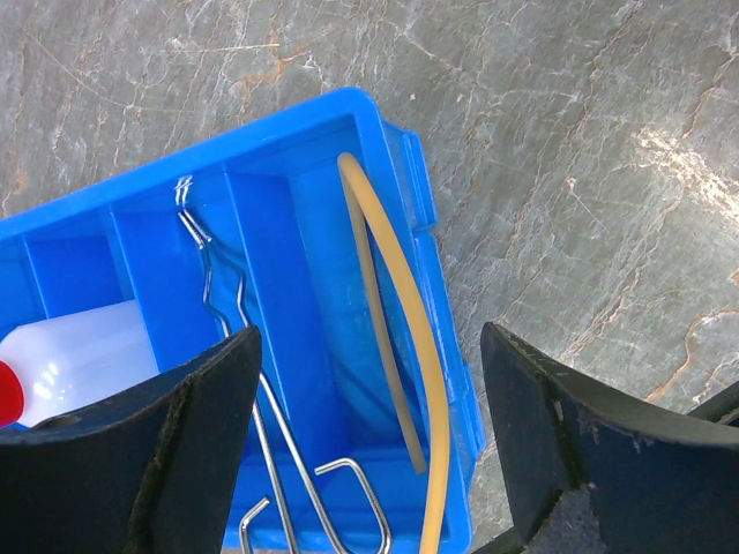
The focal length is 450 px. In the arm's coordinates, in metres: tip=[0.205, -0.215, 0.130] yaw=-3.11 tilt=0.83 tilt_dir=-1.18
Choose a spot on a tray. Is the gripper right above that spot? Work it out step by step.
Tray: at (433, 289)
Going straight down, the gripper lands at: (447, 288)
Error right in the image ≈ 0.008 m, ignoring height (the point only appears left of the landing spot because of the viewpoint)
Error up in the image ≈ 0.009 m
Image right, in the arm's axes = (cos(yaw), sin(yaw)) = (cos(-3.11), sin(-3.11)) = (-1.000, -0.032)
Image up, in the arm's axes = (-sin(yaw), cos(yaw)) = (0.032, -1.000)
Move = error right · image right + error up · image up = 0.008 · (-1.000, -0.032) + 0.009 · (0.032, -1.000) = (-0.008, -0.009) m
Target = tip + move = (0.205, -0.215) + (-0.008, -0.009) = (0.197, -0.224) m
Length of the move = √((-0.008)² + (-0.009)²) = 0.012 m
Lined up (within 0.02 m)? 0.012 < 0.02, so yes
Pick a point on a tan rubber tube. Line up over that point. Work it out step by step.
Tan rubber tube: at (382, 335)
Going straight down, the gripper lands at: (447, 288)
Error right in the image ≈ -0.035 m
Error up in the image ≈ -0.028 m
Image right, in the arm's axes = (cos(yaw), sin(yaw)) = (cos(-3.11), sin(-3.11)) = (-1.000, -0.032)
Image up, in the arm's axes = (-sin(yaw), cos(yaw)) = (0.032, -1.000)
Move = error right · image right + error up · image up = -0.035 · (-1.000, -0.032) + (-0.028) · (0.032, -1.000) = (0.034, 0.029) m
Target = tip + move = (0.205, -0.215) + (0.034, 0.029) = (0.239, -0.186) m
Length of the move = √(0.034² + 0.029²) = 0.045 m
Lined up before moving (within 0.02 m)? 0.045 ≥ 0.02, so no
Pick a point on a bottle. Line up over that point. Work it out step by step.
Bottle: at (69, 352)
Going straight down, the gripper lands at: (447, 288)
Error right in the image ≈ -0.180 m
Error up in the image ≈ -0.030 m
Image right, in the arm's axes = (cos(yaw), sin(yaw)) = (cos(-3.11), sin(-3.11)) = (-1.000, -0.032)
Image up, in the arm's axes = (-sin(yaw), cos(yaw)) = (0.032, -1.000)
Move = error right · image right + error up · image up = -0.180 · (-1.000, -0.032) + (-0.030) · (0.032, -1.000) = (0.179, 0.036) m
Target = tip + move = (0.205, -0.215) + (0.179, 0.036) = (0.384, -0.179) m
Length of the move = √(0.179² + 0.036²) = 0.183 m
Lined up before moving (within 0.02 m)? 0.183 ≥ 0.02, so no
